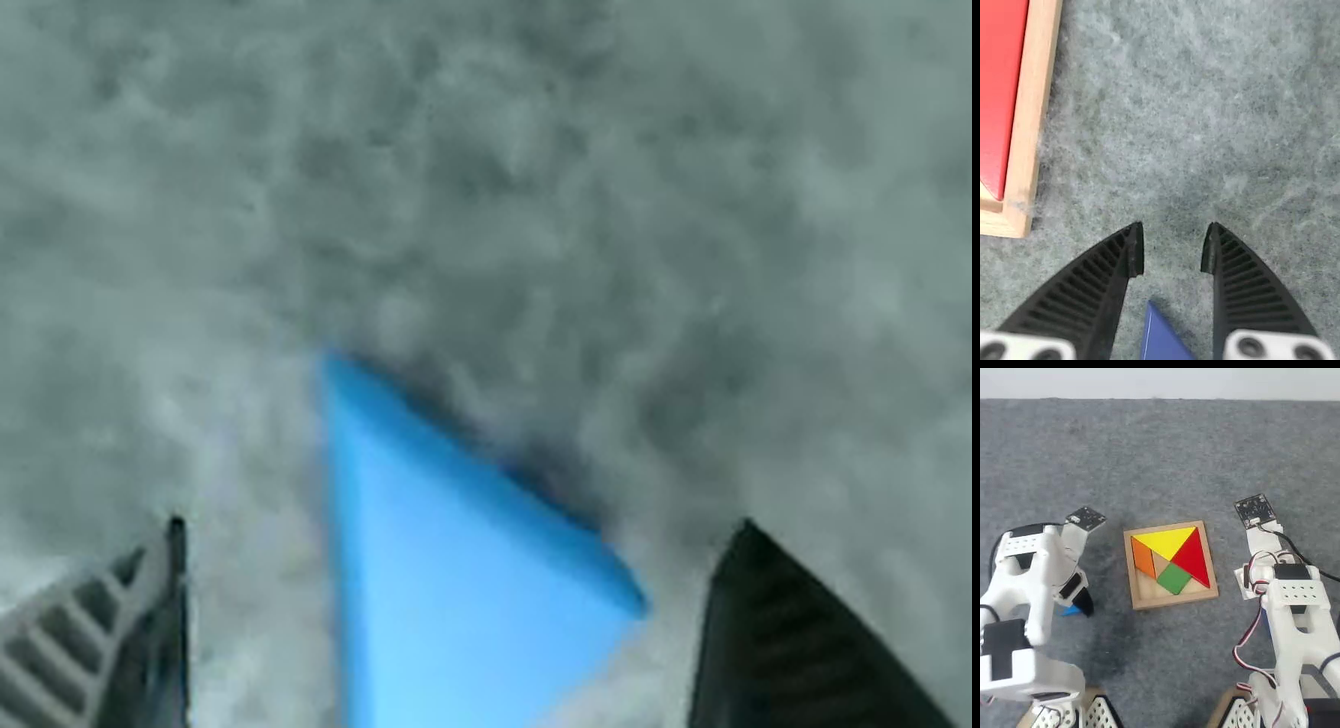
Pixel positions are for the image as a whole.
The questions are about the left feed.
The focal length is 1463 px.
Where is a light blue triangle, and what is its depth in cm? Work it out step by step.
Position in the image: (453, 602)
Edges: (340, 606), (638, 589)
Apparent span = sqrt((638 - 340)^2 + (606 - 589)^2) = 298 px
Actual span ≈ 2.4 cm
Distance from the camera = focal length * actual span / apparent span = 1463 * 2.4 / 298 = 11.8 cm
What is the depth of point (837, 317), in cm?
11.5
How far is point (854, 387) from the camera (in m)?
0.118
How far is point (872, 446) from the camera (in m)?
0.121
